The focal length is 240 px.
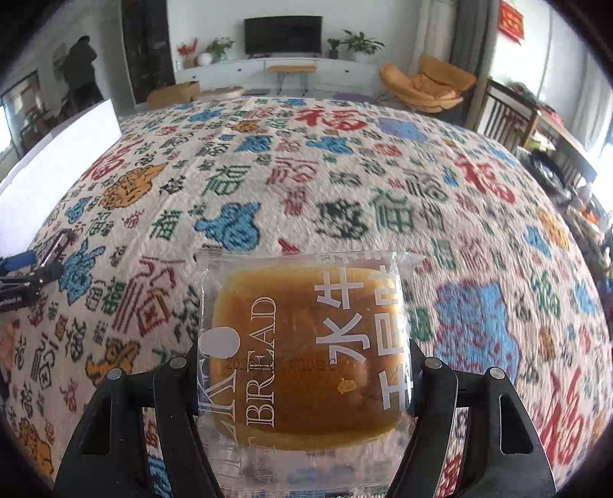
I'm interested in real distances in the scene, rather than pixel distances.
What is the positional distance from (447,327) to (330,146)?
248 millimetres

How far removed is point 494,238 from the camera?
0.623 feet

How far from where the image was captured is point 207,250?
175 mm

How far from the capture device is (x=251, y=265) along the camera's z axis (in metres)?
0.097

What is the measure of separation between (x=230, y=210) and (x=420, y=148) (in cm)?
28.6

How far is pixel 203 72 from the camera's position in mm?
2009

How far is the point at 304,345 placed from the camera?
0.251 ft

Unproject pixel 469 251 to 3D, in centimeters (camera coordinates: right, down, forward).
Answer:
(15.5, -0.2, 18.1)

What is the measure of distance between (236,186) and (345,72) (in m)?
2.578

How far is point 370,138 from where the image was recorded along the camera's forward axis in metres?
0.307

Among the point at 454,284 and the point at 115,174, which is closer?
the point at 454,284

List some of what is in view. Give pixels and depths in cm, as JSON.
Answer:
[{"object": "wrapped bread", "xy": [306, 344], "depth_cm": 7.7}, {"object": "patterned cloth", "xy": [345, 184], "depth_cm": 22.8}]

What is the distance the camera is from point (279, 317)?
0.084 meters

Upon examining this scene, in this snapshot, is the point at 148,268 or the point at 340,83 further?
the point at 340,83

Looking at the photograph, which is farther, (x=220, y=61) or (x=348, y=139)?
(x=220, y=61)

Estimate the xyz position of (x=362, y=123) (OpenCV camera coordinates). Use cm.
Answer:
(9.9, -21.5, 34.1)

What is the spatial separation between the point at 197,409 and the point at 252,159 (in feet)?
0.838

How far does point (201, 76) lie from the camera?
6.696ft
